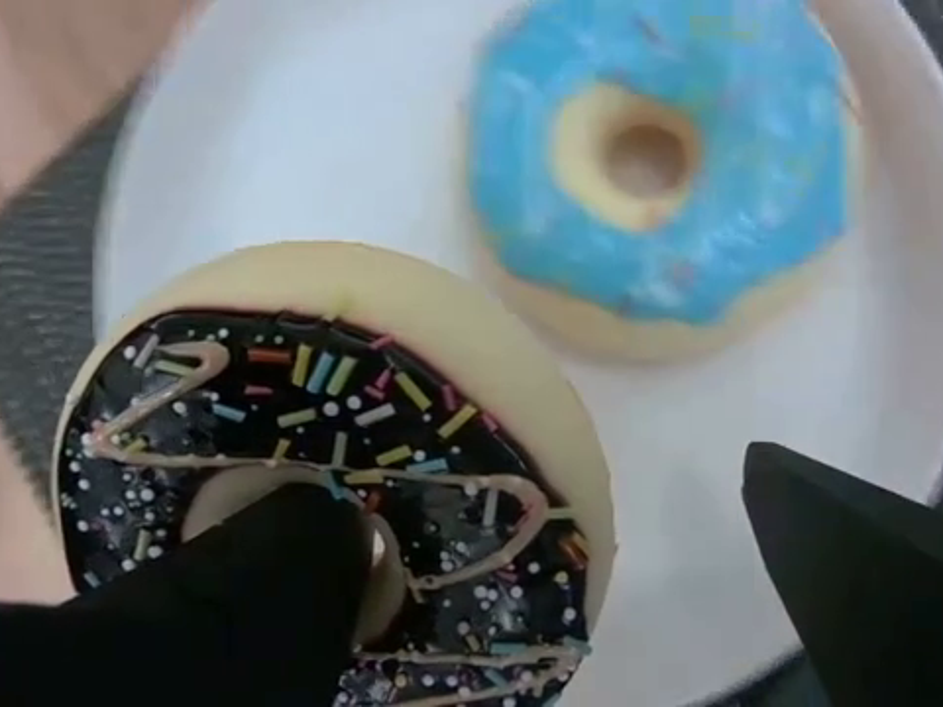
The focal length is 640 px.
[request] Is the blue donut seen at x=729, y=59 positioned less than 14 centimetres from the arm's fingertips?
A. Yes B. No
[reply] A.
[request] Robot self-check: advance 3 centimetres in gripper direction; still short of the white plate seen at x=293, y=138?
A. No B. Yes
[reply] B.
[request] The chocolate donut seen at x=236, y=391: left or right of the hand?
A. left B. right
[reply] A.
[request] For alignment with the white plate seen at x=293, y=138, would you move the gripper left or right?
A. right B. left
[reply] B.
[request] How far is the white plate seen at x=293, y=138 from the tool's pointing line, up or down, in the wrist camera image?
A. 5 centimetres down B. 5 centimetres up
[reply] B.
